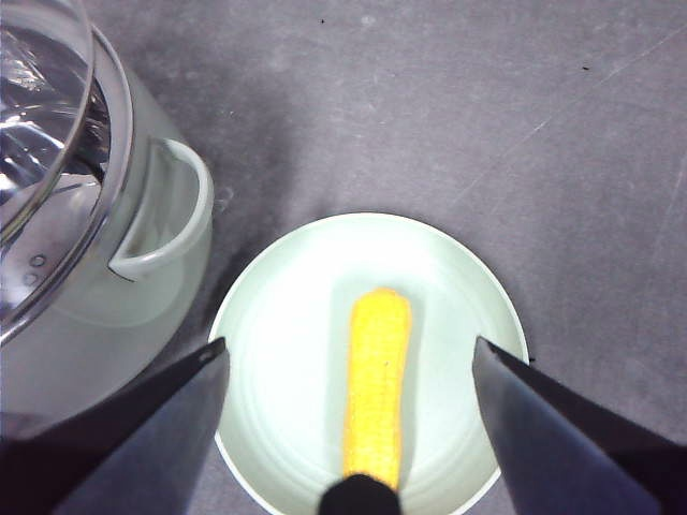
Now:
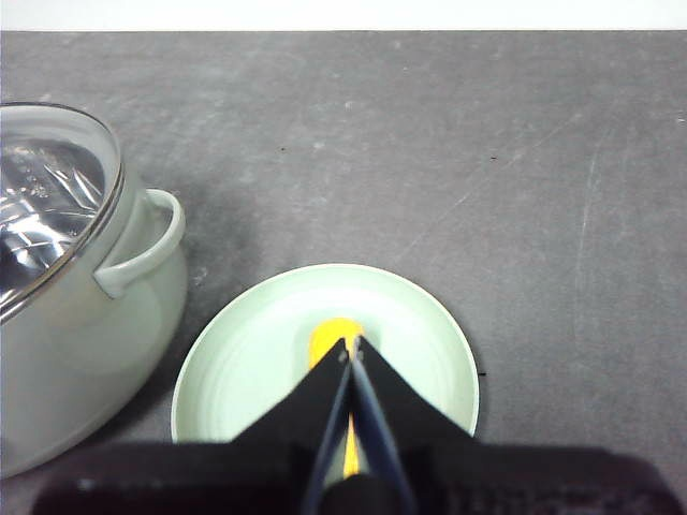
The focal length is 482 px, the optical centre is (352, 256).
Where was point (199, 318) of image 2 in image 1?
[226, 254]
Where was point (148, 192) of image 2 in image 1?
[166, 143]
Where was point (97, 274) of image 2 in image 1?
[113, 265]
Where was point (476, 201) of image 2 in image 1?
[555, 131]
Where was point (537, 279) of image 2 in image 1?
[610, 250]
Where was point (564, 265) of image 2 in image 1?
[644, 235]
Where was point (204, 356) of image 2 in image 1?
[234, 311]
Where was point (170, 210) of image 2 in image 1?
[192, 170]
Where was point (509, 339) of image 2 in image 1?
[565, 321]
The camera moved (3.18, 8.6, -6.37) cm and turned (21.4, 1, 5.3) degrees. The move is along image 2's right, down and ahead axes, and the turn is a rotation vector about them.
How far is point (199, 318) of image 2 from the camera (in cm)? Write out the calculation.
Match in image 1: (226, 254)
Lens distortion: small
Corrected for the turn = (226, 254) rotated by (-21.4, -1, -5.3) degrees = (216, 456)
Disparity in y = 456 − 318 = 138 px
Pixels from centre = 456 − 256 = 200 px
Depth = (focal length × move down − pixels from centre × move ahead) ÷ disparity = (482 × 8.6 − 200 × (-6.37)) ÷ 138 = (4145.2 − (-1274)) ÷ 138 = 5419.2 ÷ 138 = 39.3 cm
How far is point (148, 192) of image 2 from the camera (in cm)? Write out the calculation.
Match in image 1: (166, 143)
Lens distortion: small
Corrected for the turn = (166, 143) rotated by (-21.4, -1, -5.3) degrees = (157, 343)
Disparity in y = 343 − 192 = 151 px
Pixels from centre = 343 − 256 = 87 px
Depth = (focal length × move down − pixels from centre × move ahead) ÷ disparity = (482 × 8.6 − 87 × (-6.37)) ÷ 151 = (4145.2 − (-554.19)) ÷ 151 = 4699.39 ÷ 151 = 31.1 cm
